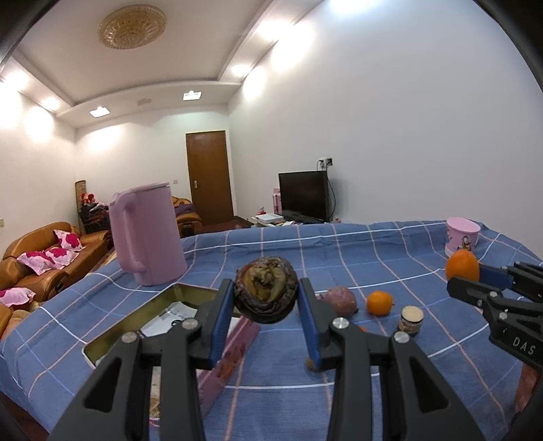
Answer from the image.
(1) Find the difference in distance from the camera, the pink kettle at (x=146, y=234) versus the open pink tin at (x=112, y=336).
Solution: 0.19 m.
(2) Find the difference in distance from the camera, the spot at (x=380, y=118) versus the spot at (x=429, y=297).
Solution: 0.86 m.
(3) Find the difference in distance from the camera, the spot at (x=326, y=227) versus the spot at (x=390, y=260).
Solution: 0.09 m.
(4) Find the difference in distance from the camera, the spot at (x=248, y=99) versus the spot at (x=274, y=74).
Solution: 0.89 m.
(5) How distant is the open pink tin at (x=112, y=336) from the pink kettle at (x=146, y=234)?
Solution: 0.24 m.
(6) How far off is the spot at (x=390, y=260) from the spot at (x=204, y=66)?
Solution: 3.66 m.
